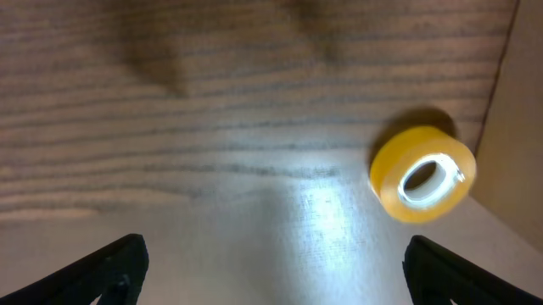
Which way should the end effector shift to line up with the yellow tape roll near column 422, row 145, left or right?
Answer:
right
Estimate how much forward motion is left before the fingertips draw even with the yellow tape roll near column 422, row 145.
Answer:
about 2.5 inches
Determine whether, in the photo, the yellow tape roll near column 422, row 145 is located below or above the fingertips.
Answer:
above
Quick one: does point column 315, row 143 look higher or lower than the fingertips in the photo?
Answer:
higher
